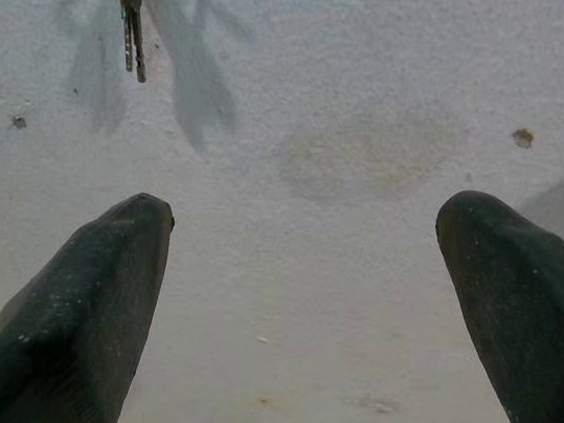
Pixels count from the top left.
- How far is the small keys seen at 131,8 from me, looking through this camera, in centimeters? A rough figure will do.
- I'd estimate 18cm.
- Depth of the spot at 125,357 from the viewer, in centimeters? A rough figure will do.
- Maybe 7cm.
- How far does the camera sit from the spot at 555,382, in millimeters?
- Roughly 64mm.
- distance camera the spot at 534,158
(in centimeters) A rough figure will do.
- About 18cm.
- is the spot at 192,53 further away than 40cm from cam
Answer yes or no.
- No.
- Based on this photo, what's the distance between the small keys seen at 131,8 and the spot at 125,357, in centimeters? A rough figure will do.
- I'd say 16cm.
